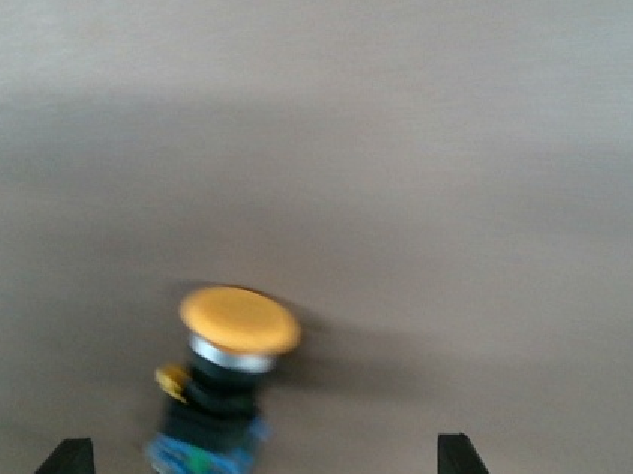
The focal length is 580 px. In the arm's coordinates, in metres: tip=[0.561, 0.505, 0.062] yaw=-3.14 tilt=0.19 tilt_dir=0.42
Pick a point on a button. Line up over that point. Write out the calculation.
Button: at (224, 393)
Going straight down, the gripper lands at: (302, 359)
Gap right in the image ~ -0.025 m
Gap up in the image ~ -0.006 m
Image right, in the arm's axes = (cos(yaw), sin(yaw)) = (cos(-3.14), sin(-3.14)) = (-1.000, -0.002)
Image up, in the arm's axes = (-sin(yaw), cos(yaw)) = (0.002, -1.000)
Move = gap right * image right + gap up * image up = -0.025 * (-1.000, -0.002) + (-0.006) * (0.002, -1.000) = (0.025, 0.006) m
Target = tip + move = (0.561, 0.505) + (0.025, 0.006) = (0.586, 0.511) m
Distance to move = sqrt(0.025**2 + 0.006**2) = 0.026 m
Lined up before moving (within 0.02 m)? 0.026 >= 0.02, so no
